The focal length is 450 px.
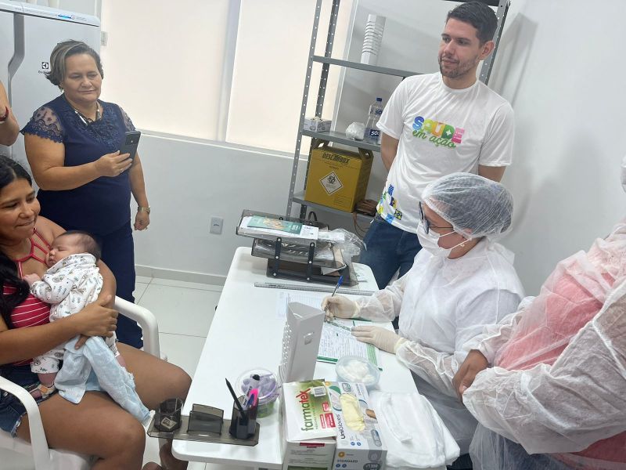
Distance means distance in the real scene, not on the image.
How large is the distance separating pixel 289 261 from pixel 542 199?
3.37 feet

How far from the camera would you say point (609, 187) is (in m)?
1.41

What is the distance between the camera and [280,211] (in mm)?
3039

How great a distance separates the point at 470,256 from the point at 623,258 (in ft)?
1.67

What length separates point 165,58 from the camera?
9.32 ft

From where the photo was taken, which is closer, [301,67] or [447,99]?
[447,99]

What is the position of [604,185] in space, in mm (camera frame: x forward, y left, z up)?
(1432, -922, 157)

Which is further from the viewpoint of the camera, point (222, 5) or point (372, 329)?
point (222, 5)

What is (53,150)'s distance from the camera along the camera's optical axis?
5.54 ft

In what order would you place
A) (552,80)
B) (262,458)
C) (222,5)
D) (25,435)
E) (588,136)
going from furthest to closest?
(222,5) → (552,80) → (588,136) → (25,435) → (262,458)

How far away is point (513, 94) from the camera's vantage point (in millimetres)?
2289

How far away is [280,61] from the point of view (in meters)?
2.86

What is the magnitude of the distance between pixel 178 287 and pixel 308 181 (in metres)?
1.19

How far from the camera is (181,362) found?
2344mm

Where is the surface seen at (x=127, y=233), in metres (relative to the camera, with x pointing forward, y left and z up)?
(2.05, 0.84, 0.01)

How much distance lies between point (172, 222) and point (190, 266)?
34 centimetres

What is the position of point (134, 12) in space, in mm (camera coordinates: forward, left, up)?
(2744, 1079, 1350)

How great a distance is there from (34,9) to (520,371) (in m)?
2.23

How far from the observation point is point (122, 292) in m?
2.09

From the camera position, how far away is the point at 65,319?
4.03 ft

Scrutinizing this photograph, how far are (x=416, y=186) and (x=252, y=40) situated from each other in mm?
1539

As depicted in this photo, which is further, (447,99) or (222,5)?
(222,5)

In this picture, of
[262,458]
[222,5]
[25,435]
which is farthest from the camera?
[222,5]
